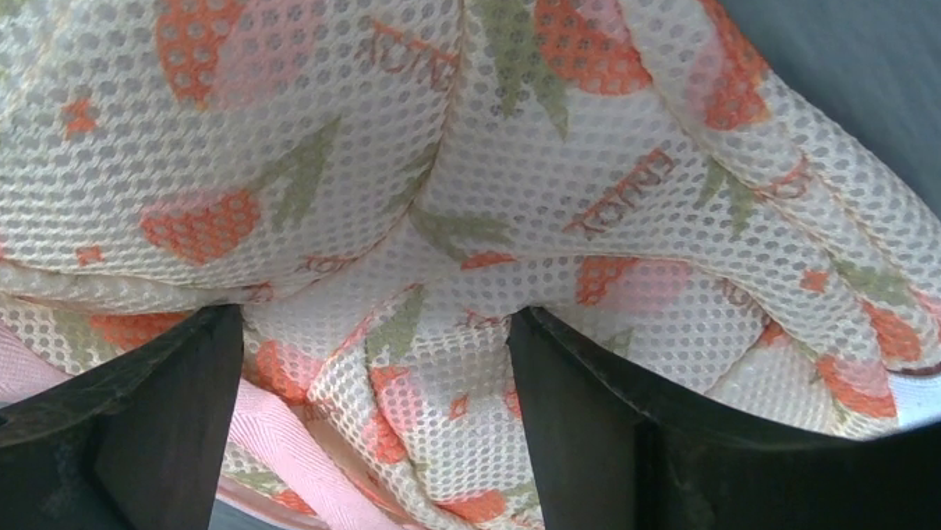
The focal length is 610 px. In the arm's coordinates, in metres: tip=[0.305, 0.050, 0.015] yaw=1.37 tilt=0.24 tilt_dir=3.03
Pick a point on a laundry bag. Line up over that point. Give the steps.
Laundry bag: pixel (388, 120)
Spot straight below the gripper: (375, 313)
Offset right in the picture ≈ 0.003 m
Offset up in the picture ≈ 0.054 m
Picture right, in the arm's axes = (cos(yaw), sin(yaw)) = (cos(1.37), sin(1.37)) = (0.199, 0.980)
Picture up, in the arm's axes = (-sin(yaw), cos(yaw)) = (-0.980, 0.199)
Move = offset right * picture right + offset up * picture up = 0.003 * (0.199, 0.980) + 0.054 * (-0.980, 0.199) = (-0.052, 0.014) m
Goal = tip + move = (0.305, 0.050) + (-0.052, 0.014) = (0.253, 0.064) m
Length of the move = sqrt((-0.052)^2 + 0.014^2) = 0.054 m
Lined up already (within 0.02 m)? 0.054 >= 0.02, so no
